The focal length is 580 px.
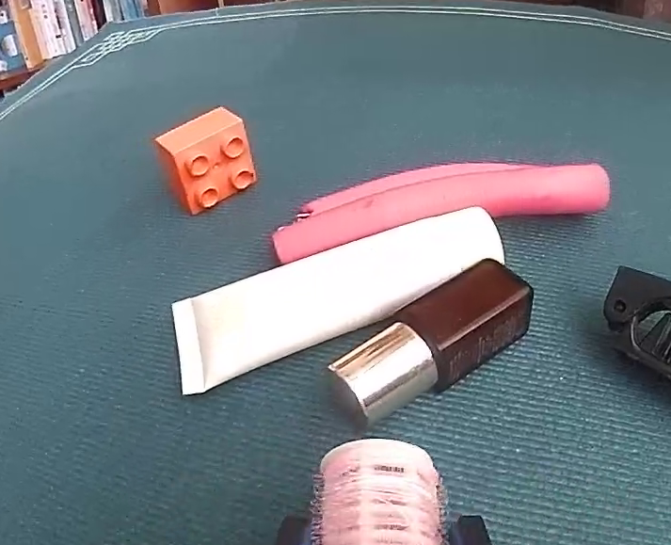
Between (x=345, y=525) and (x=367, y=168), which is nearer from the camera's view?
(x=345, y=525)

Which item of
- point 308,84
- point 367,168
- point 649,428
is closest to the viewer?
point 649,428

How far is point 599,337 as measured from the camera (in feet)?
0.514

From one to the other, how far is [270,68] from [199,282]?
20.6 cm

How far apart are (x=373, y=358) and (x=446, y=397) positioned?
24 millimetres

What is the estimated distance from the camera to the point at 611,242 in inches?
7.39

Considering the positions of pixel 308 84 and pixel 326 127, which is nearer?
pixel 326 127

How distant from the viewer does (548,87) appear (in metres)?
0.290

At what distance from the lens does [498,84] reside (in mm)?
296

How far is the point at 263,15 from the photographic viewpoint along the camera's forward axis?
468 millimetres

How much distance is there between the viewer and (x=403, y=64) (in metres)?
0.331

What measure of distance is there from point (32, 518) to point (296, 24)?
1.308 feet

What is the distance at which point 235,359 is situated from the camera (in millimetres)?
158

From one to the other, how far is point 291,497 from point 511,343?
74 millimetres

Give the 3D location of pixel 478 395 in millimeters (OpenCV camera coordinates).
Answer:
(38, 32, 147)

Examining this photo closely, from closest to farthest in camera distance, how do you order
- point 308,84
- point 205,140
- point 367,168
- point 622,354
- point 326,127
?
point 622,354, point 205,140, point 367,168, point 326,127, point 308,84

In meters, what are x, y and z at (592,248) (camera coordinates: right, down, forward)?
(0.088, -0.011, 0.186)

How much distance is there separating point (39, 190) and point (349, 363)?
22.9cm

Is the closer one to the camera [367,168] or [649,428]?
[649,428]

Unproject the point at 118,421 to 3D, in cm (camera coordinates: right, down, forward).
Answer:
(-6.5, 4.1, 15.8)

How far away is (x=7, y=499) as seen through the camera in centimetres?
14.1

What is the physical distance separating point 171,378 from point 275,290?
41mm

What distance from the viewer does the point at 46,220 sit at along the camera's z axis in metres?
0.257
